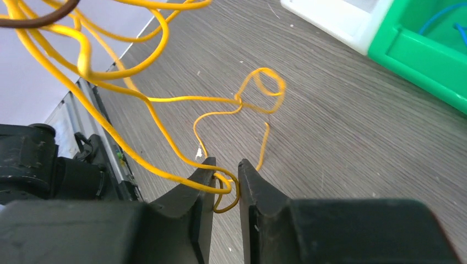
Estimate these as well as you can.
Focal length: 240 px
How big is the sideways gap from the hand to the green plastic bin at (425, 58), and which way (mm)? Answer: 136 right
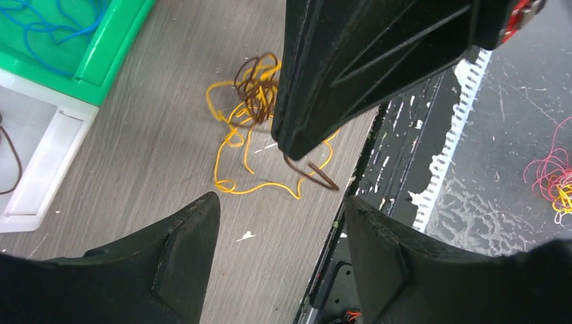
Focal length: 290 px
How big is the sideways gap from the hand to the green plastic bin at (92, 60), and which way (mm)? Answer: 154 left
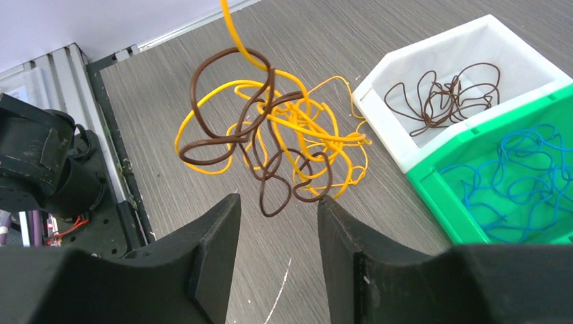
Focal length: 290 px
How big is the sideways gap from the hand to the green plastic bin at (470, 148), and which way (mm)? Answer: 196 right
